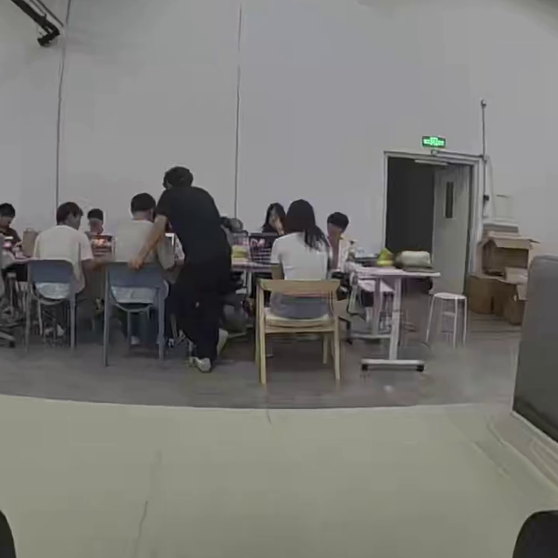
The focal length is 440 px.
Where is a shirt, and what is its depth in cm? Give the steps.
Location: (192, 211)
Edges: (173, 188), (221, 263)
Apparent size = sqrt((221 - 173)**2 + (263 - 188)**2) = 89 px
True size ~ 62.3 cm
Depth = focal length * true size / apparent size = 440 * 62.3 / 89 = 308.0 cm
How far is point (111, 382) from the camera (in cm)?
285.5
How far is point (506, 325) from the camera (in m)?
4.852
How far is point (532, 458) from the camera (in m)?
0.978
